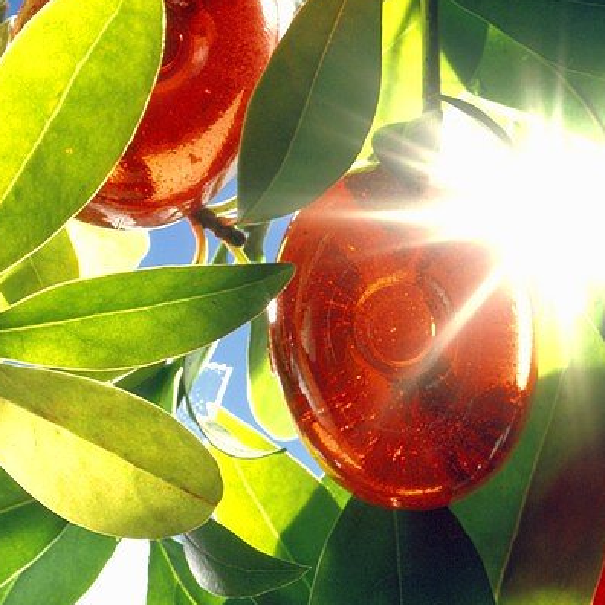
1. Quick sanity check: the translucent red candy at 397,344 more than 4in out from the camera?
yes
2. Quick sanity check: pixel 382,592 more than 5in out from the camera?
yes
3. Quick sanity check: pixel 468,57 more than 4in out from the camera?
yes
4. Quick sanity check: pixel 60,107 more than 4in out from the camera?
yes
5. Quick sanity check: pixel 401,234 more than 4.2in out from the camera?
yes
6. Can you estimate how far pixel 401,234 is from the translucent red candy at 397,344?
0.8cm
